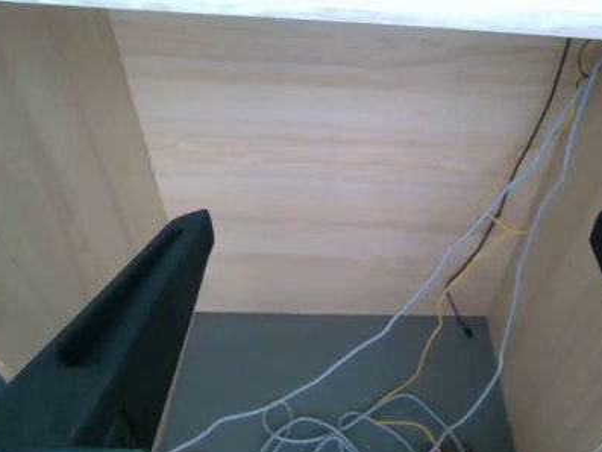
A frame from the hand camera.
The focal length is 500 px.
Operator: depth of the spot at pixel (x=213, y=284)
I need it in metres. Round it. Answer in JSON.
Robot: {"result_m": 1.21}
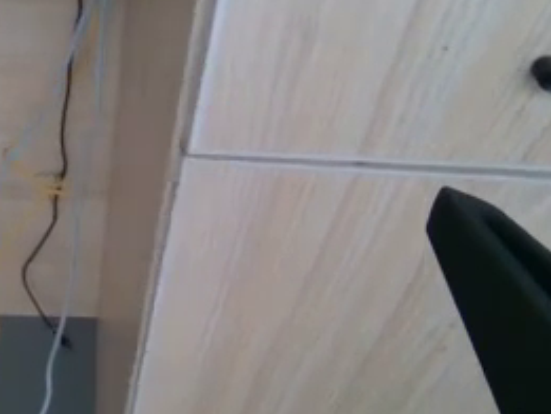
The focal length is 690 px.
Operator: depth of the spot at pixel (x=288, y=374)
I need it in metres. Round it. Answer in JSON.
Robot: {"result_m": 0.53}
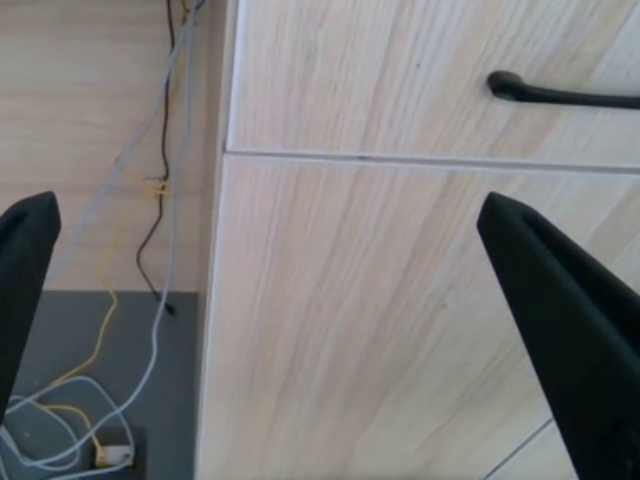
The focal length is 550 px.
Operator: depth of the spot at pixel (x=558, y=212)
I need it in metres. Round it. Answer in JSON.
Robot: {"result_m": 0.45}
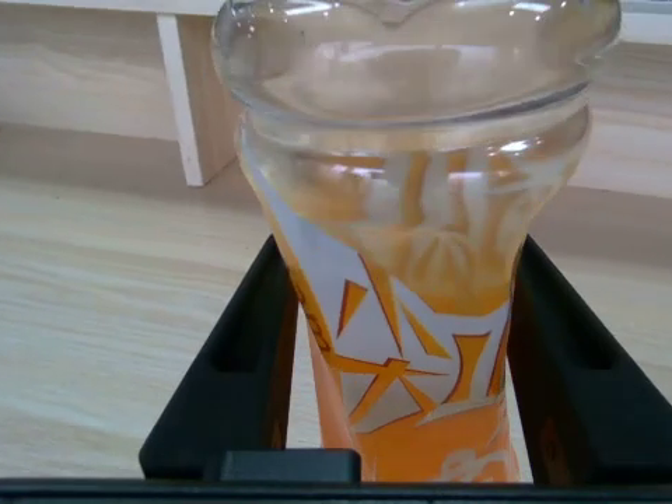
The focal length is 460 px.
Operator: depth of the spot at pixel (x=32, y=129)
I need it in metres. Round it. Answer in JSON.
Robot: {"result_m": 0.60}
